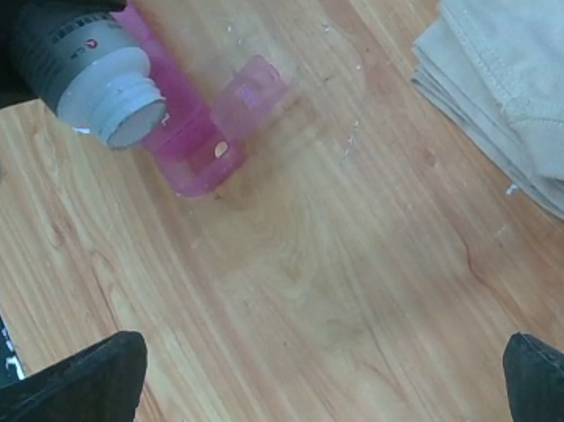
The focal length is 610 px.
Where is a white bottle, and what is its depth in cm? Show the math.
Pixel: (76, 58)
Edges: (50, 108), (126, 33)
Size in pixels = sqrt((126 - 50)**2 + (108 - 33)**2) = 107 px
Real size ~ 4.8 cm
Depth = focal length * real size / size in pixels = 610 * 4.8 / 107 = 27.4 cm
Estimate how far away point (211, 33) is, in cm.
34.8
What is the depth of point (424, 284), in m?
0.30
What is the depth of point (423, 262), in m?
0.30
